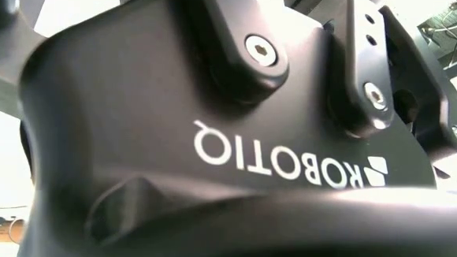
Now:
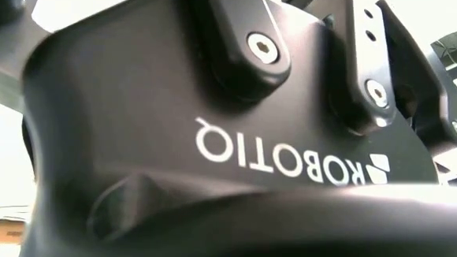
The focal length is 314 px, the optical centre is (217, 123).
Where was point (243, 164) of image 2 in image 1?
moved
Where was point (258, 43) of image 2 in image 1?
moved
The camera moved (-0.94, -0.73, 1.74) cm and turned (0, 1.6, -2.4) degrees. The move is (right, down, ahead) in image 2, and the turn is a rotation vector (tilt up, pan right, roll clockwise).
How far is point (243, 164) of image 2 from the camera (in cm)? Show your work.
In image 1: it moved, so can't triangulate
Estimated depth: about 6.6 cm
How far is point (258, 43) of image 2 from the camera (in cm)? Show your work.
In image 1: it moved, so can't triangulate
Estimated depth: about 7.3 cm
